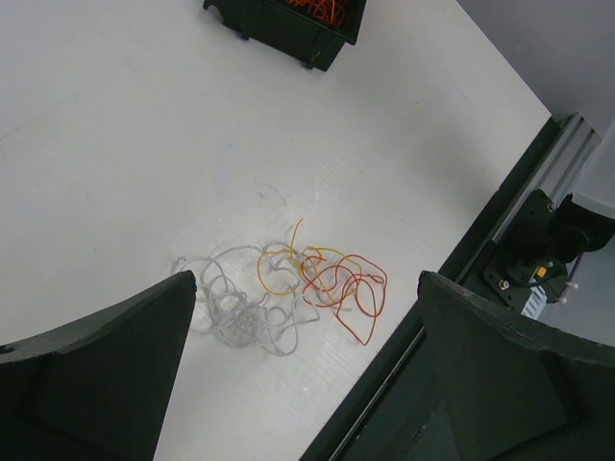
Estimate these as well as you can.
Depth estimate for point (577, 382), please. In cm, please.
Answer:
6.1 cm
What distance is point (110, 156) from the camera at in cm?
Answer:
39.7 cm
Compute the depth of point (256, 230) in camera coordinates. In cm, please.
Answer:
43.4 cm
